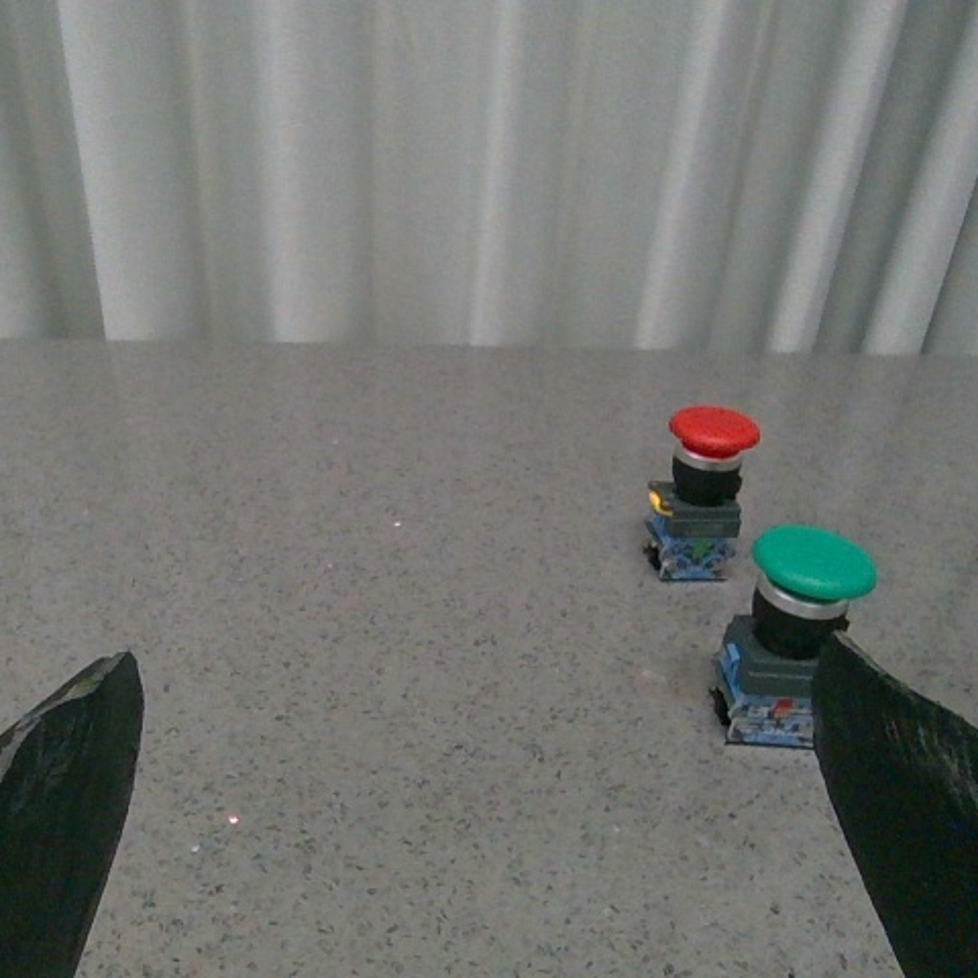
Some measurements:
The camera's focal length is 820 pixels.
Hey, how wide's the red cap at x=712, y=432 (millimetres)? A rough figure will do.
36 mm.
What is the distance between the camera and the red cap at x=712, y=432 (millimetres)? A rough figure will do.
353 mm.
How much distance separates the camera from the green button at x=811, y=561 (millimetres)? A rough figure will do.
267 mm.
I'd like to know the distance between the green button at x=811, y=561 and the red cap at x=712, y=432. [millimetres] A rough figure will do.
99 mm.
